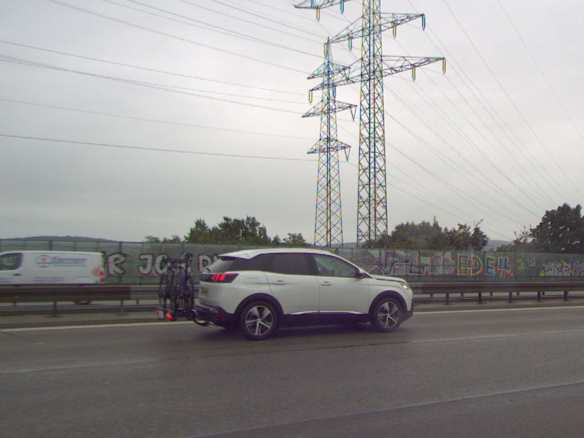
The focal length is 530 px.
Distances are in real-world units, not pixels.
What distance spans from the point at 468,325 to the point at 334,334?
3.14 m

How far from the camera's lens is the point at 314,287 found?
32.8ft

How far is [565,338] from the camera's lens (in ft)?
30.4

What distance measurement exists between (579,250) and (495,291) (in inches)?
1604

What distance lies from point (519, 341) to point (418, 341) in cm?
187

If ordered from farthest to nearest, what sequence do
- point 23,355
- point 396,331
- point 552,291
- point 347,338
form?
point 552,291
point 396,331
point 347,338
point 23,355

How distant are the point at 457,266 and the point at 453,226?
11896mm

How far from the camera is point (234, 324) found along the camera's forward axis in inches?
364

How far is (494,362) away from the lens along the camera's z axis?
720 cm

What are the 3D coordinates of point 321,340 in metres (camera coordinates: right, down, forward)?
(0.52, 2.03, 9.17)

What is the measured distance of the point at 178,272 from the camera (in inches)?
382

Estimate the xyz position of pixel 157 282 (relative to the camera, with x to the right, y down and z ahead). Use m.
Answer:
(-2.13, 0.99, 8.88)

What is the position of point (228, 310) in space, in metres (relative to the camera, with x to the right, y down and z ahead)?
(-1.07, 1.50, 9.26)

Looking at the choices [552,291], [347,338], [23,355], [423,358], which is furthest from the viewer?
[552,291]

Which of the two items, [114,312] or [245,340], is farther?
[245,340]

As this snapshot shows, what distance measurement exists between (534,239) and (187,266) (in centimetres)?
5674

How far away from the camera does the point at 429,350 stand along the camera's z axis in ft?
26.6

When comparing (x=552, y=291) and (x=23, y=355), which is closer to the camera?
(x=23, y=355)

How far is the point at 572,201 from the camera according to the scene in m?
52.6

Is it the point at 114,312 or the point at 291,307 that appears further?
the point at 291,307

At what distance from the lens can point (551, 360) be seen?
7.26 metres

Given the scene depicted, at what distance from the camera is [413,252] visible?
39.2m

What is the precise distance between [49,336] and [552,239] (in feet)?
176
